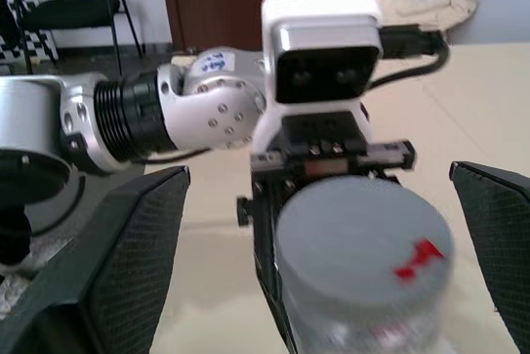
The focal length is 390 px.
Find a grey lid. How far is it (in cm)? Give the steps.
Pixel: (350, 229)
Endpoints: (276, 244), (452, 244)
Apparent size = 452 - 276 = 176 px
True size ≈ 4.5 cm
Depth = focal length · true size / apparent size = 390 · 4.5 / 176 = 10.0 cm
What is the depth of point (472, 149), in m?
0.478
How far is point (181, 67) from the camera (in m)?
0.252
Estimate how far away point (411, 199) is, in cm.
10.8
